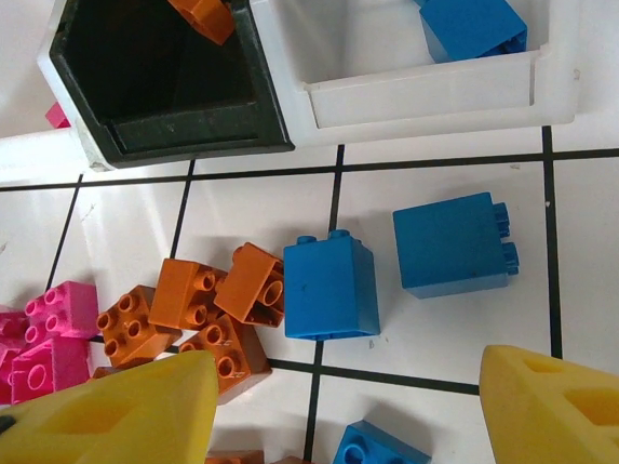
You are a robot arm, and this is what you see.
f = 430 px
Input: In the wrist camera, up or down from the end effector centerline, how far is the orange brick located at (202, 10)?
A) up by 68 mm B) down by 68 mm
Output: A
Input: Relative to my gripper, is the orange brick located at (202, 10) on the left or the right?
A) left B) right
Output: A
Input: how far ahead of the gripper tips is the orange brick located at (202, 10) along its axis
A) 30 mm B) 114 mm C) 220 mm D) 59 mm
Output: C
